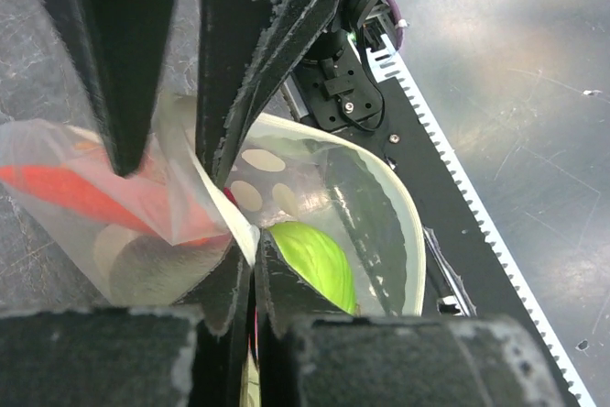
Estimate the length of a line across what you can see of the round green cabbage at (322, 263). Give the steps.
Real size: about 5.9 cm
Edge pixels: (280, 223), (354, 293)
Apparent size = sqrt((354 - 280)^2 + (293 - 223)^2) = 102 px
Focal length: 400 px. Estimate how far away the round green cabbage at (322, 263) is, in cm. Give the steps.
Depth = focal length * real size / apparent size = 400 * 5.9 / 102 = 23.1 cm
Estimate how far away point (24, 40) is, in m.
0.413
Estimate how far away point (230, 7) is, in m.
0.079
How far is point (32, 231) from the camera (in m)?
0.361
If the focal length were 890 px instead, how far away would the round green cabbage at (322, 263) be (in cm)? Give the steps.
Depth = focal length * real size / apparent size = 890 * 5.9 / 102 = 51.5 cm
